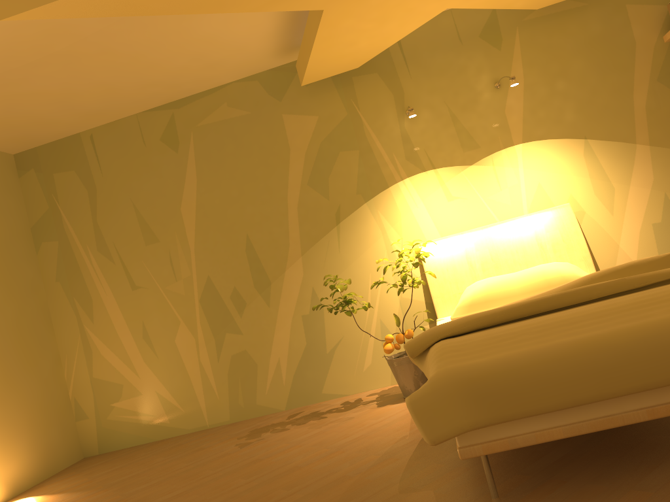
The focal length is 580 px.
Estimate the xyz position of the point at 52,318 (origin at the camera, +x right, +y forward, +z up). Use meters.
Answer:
(-2.16, 4.44, -0.52)

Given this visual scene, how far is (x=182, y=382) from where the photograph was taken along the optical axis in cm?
426

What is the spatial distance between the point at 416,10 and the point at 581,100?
1341 mm

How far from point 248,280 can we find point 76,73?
5.68 feet

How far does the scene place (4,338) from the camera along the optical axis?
3.92 m

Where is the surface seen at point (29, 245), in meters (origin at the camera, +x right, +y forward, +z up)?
(-2.33, 4.42, 0.04)

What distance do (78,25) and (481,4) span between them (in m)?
2.26

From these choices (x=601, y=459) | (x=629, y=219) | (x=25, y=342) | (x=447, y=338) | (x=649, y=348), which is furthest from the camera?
(x=25, y=342)

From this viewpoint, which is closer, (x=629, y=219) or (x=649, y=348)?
(x=649, y=348)

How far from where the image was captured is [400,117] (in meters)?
4.03

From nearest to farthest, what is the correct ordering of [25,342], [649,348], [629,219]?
[649,348] → [629,219] → [25,342]

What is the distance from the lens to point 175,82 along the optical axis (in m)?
3.99

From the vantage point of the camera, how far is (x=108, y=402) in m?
4.35

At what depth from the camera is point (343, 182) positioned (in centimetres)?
409

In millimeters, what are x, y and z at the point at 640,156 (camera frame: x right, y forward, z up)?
(1986, 3774, 615)

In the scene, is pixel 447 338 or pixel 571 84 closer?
pixel 447 338

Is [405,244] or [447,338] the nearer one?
[447,338]

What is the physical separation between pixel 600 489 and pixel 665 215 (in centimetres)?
267

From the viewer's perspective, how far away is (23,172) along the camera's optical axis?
14.8 ft

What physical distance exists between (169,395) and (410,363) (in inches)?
75.3

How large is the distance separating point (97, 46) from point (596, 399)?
3067 millimetres

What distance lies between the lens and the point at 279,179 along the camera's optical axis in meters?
4.17

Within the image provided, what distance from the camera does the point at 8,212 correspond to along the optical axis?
4288mm
